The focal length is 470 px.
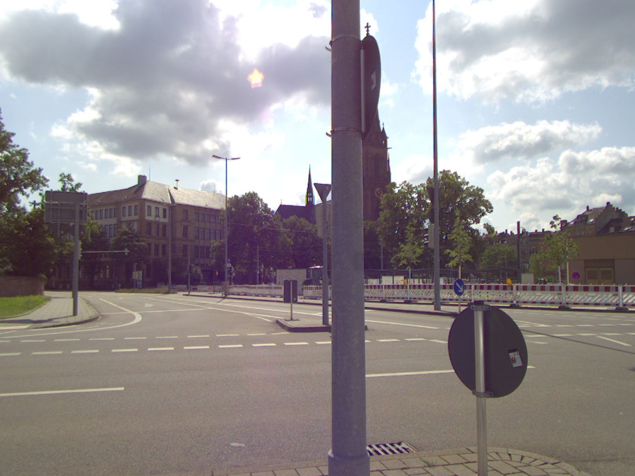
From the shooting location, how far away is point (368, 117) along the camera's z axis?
8.54 ft

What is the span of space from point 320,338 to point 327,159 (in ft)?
24.9

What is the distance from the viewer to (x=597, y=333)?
11.1m

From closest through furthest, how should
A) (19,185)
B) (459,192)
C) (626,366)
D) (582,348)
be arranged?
(626,366)
(582,348)
(19,185)
(459,192)

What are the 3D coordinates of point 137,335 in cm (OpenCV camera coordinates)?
(-405, 210, 1008)

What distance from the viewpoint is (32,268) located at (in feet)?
168

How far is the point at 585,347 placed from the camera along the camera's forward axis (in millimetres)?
9157

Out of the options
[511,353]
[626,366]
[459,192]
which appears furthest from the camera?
[459,192]

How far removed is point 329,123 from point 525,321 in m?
12.5

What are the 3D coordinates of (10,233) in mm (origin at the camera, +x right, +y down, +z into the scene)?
(-36003, -602, 51824)

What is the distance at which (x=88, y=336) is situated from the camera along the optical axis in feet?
32.5

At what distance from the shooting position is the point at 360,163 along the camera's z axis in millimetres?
2788

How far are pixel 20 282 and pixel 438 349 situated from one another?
53.9 meters

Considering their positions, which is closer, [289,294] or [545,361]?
[545,361]

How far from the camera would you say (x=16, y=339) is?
9.23m

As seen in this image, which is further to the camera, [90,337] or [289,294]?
[289,294]

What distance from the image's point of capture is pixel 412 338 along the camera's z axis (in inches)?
399

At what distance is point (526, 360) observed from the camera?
7734 mm

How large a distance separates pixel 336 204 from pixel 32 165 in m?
64.5

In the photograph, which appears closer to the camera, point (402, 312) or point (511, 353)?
point (511, 353)

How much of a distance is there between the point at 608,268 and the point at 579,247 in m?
2.33

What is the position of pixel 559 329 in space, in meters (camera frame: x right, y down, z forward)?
(5.91, 2.17, 12.04)

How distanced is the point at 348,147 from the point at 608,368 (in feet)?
21.0
